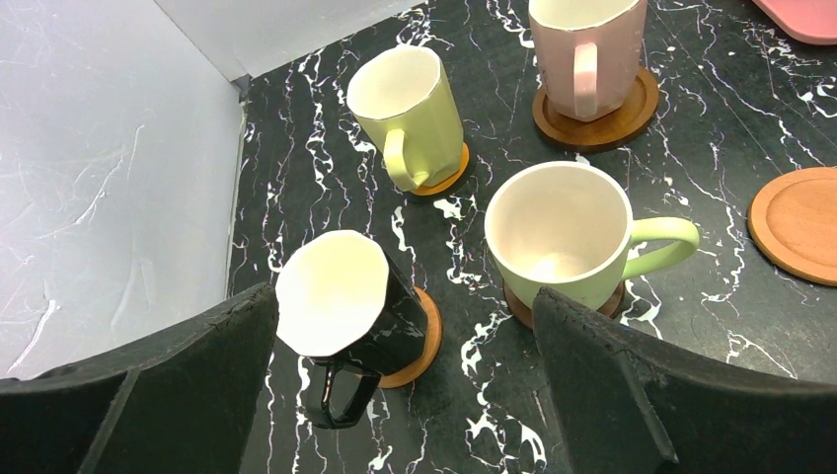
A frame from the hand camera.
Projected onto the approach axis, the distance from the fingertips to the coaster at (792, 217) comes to 118 mm.
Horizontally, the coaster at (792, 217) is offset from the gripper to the right.
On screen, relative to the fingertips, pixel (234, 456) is lower.
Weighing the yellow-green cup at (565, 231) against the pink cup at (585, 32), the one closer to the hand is the yellow-green cup.
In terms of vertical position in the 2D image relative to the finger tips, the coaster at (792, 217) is further up.
